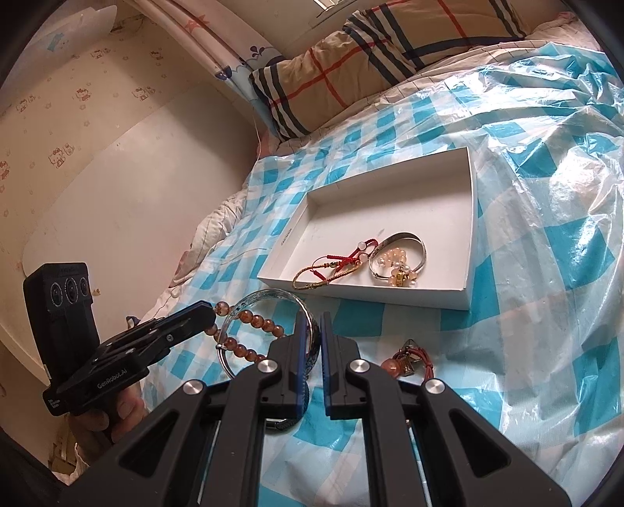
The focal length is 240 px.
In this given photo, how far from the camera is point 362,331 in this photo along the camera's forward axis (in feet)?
0.726

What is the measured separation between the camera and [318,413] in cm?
18.3

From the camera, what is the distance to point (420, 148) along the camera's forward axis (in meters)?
0.348

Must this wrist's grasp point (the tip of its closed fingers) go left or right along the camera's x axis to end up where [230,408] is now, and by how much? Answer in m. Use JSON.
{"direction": "left", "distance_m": 0.025}

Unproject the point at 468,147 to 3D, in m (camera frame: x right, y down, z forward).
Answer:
(0.211, -0.155, 0.249)

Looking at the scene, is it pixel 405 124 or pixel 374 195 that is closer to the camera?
pixel 374 195

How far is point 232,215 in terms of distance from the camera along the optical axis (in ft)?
2.680

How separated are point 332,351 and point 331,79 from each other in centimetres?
95.0

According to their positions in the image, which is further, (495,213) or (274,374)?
(495,213)

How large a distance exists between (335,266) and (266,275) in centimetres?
12.4

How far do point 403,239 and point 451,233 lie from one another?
5.8 cm

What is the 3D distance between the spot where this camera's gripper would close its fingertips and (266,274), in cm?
25.2

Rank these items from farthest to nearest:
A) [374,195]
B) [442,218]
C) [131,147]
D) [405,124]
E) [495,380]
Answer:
[131,147], [405,124], [374,195], [442,218], [495,380]

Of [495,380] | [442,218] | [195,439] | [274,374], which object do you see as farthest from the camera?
[442,218]

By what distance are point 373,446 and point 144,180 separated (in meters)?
1.088

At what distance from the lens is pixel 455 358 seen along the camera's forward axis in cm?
14.5

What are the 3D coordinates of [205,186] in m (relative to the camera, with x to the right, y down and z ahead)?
(-0.495, -0.346, 0.986)

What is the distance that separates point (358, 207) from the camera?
34.9cm

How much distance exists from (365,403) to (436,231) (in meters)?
0.213

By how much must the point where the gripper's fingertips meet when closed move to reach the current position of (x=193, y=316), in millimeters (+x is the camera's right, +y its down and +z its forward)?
(-91, 5, 30)

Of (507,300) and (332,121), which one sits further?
(332,121)

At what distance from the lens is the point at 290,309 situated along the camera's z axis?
1.029 ft

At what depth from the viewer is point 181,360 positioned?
14.72 inches

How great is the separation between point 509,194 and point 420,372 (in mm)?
175

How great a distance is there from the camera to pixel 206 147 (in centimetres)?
100.2

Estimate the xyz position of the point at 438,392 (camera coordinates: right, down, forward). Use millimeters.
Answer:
(40, 42, 62)

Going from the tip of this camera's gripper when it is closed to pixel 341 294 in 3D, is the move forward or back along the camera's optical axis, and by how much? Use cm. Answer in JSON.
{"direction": "forward", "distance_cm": 12.5}
